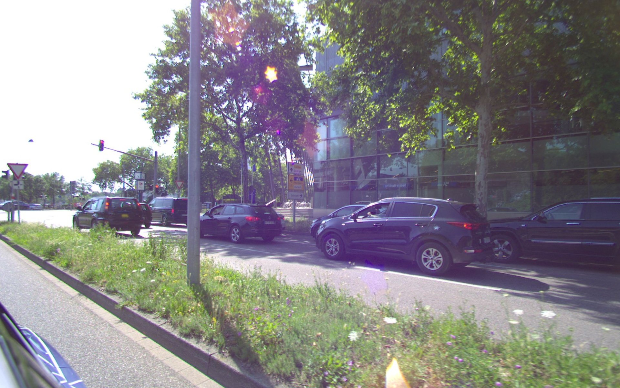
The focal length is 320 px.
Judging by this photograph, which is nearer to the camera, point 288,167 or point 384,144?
point 384,144

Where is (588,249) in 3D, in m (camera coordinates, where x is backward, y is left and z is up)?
(-7.68, -6.77, -1.31)

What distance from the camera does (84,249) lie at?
24.6 feet

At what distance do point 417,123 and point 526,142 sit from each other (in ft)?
34.3

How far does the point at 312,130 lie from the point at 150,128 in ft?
34.2

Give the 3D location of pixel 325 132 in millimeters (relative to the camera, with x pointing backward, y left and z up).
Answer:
(-30018, -1928, 5435)

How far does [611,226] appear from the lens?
24.2 feet

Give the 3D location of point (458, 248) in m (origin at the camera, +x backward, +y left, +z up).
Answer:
(-6.49, -3.09, -1.09)

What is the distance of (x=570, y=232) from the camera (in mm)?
7831

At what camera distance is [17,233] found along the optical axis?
1195 cm

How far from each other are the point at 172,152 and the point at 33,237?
48817 mm

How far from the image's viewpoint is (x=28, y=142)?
35.3 m

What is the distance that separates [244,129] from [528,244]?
17.4 m

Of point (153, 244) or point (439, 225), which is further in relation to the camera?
point (153, 244)

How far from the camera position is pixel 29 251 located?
8237 millimetres

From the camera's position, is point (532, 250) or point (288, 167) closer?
point (532, 250)

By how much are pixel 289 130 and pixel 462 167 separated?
1530 cm

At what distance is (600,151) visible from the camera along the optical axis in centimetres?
2130

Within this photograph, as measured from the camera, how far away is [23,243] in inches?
366

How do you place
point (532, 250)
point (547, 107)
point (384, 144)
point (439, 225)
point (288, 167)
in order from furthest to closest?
point (288, 167) → point (384, 144) → point (547, 107) → point (532, 250) → point (439, 225)

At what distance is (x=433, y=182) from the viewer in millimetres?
68368

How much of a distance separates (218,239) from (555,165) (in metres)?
19.2

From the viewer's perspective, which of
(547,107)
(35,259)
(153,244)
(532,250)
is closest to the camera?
(35,259)
